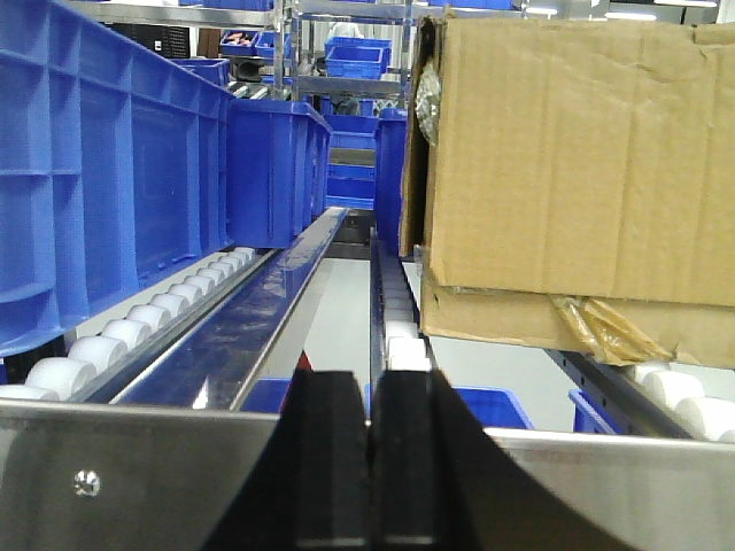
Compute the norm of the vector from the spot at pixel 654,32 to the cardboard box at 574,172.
Just about 8.5 centimetres.
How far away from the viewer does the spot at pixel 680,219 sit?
Its depth is about 32.6 centimetres.
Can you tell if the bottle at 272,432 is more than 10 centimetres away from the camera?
I can't see the bottle here.
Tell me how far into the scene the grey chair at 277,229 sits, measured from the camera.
I don't see the grey chair anywhere in the frame.
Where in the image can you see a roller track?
173,303
